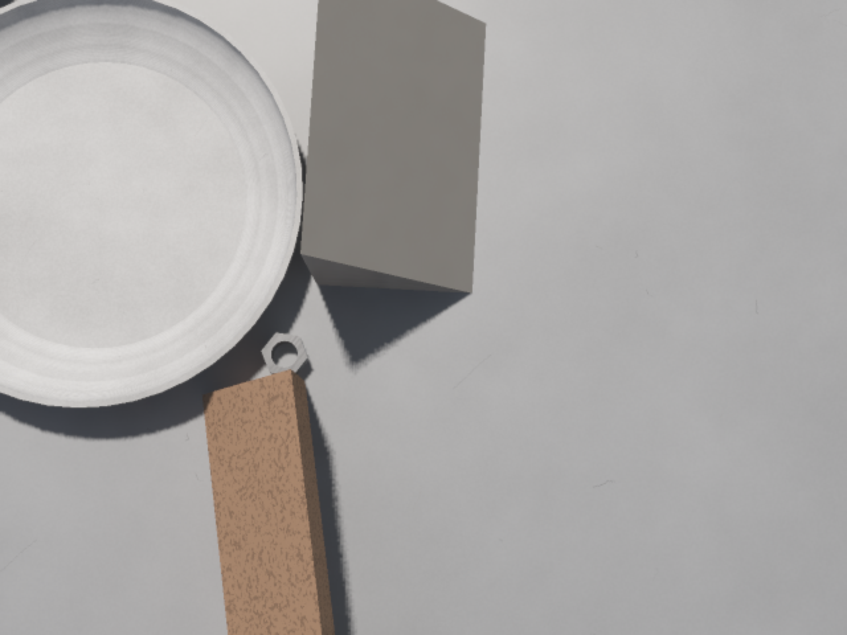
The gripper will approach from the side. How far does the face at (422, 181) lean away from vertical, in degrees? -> 43 degrees
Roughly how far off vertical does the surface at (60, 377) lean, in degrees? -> 56 degrees
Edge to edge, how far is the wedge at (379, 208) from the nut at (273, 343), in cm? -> 1.8 centimeters
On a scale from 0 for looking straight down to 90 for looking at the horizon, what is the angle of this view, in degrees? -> 8 degrees
